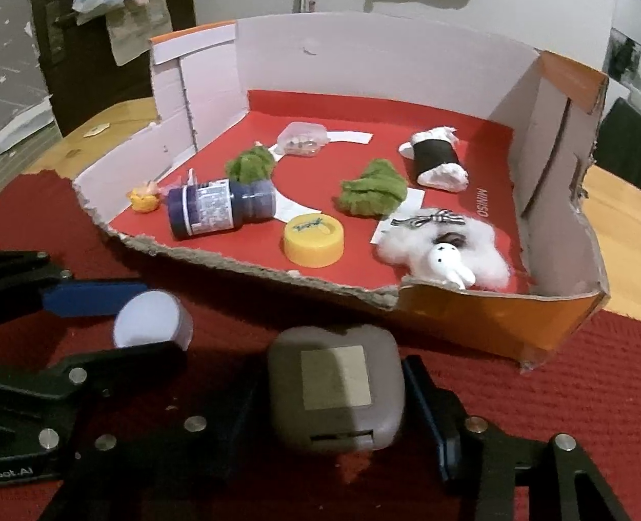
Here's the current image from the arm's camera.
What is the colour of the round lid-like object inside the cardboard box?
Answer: It is yellow.
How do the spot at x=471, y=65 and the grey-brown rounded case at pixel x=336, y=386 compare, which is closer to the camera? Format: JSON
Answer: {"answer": "grey-brown rounded case at pixel x=336, y=386"}
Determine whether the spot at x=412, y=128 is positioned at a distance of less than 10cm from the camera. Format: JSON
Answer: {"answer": false}
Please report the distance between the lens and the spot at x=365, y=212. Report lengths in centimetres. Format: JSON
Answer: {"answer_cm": 17.2}
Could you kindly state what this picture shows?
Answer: The picture shows a shallow open cardboard box containing various small objects on a red cloth, with black mechanical gripper parts in the foreground.
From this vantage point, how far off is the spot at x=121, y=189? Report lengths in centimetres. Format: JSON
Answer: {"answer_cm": 19.0}
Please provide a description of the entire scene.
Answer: An open cardboard box with a red-lined base stands on a table covered with a red textured cloth, and it holds an assortment of small items, including a dark cylindrical container, bunches of green material and a fluffy white object with a small white figure. In front of the box are a rounded grey-brown case, a white round object and black mechanical parts with metal fasteners. Part of a wooden surface is visible behind the box.
